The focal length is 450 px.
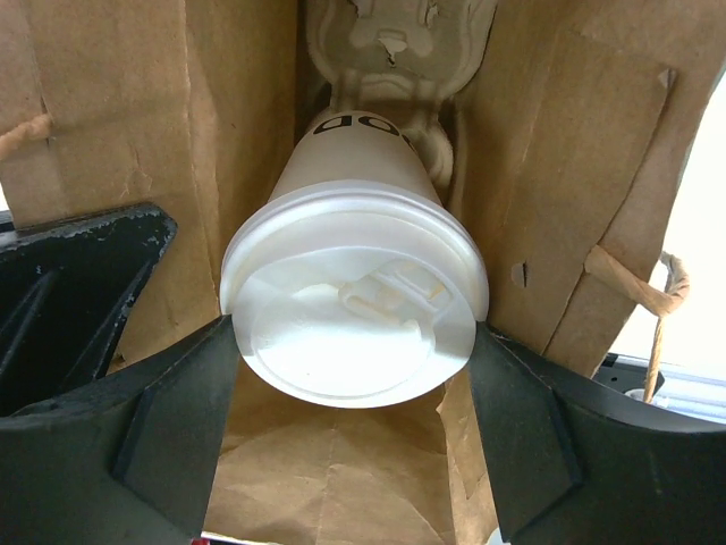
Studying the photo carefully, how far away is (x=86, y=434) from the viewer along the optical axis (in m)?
0.064

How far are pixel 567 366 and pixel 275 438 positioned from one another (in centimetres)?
12.9

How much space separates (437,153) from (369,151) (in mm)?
74

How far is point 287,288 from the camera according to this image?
0.427 feet

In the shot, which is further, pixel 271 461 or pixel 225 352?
pixel 271 461

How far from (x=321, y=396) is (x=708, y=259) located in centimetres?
38.8

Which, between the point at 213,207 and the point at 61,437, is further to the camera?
the point at 213,207

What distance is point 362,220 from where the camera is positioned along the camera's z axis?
4.94 inches

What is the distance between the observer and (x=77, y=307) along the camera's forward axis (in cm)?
11.3

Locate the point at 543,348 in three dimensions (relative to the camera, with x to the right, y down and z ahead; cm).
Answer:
(5.0, 2.1, 12.2)

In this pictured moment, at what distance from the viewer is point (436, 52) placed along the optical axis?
22.0cm

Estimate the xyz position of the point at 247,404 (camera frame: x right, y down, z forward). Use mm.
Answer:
(-51, 61, 202)

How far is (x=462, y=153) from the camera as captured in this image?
22.5 cm

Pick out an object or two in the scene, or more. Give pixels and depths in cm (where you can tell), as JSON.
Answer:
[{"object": "lidded cup", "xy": [355, 267], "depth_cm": 12.5}, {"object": "moulded cup carrier", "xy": [391, 45]}, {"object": "twisted paper handle", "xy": [631, 284], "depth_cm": 9.4}]

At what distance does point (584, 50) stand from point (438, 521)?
0.570 feet

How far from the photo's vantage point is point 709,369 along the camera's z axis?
450 mm

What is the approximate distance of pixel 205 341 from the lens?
11.7 centimetres

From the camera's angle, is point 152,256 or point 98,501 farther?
point 152,256
